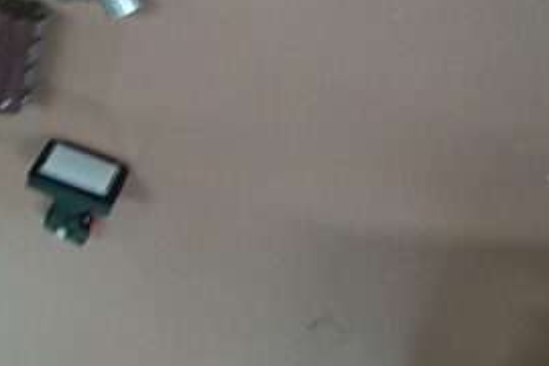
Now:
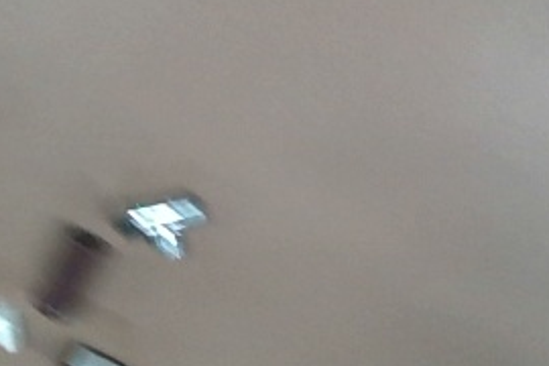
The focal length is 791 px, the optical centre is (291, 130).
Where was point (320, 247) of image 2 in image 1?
out of view
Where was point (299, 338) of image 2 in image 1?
[326, 116]
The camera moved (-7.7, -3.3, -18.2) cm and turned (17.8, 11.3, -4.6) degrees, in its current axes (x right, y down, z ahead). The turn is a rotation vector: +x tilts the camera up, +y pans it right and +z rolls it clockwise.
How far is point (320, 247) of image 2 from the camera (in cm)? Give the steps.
Match in image 1: out of view, so can't triangulate
Estimated depth ≈ 58.1 cm
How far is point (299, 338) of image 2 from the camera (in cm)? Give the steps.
Match in image 1: (326, 116)
Lens distortion: small
Without the rotation = (326, 116) rotated by (-17.8, -11.3, 4.6) degrees = (157, 367)
Disparity in x = 157 − 299 = -142 px
Pixels from centre = 157 − 291 = -134 px
Depth = (focal length × move right − pixels from centre × move ahead) ÷ disparity = (791 × (-7.7) − (-134) × (-18.2)) ÷ (-142) = (-6090.7 − 2438.8) ÷ (-142) = -8529.5 ÷ (-142) = 60.1 cm
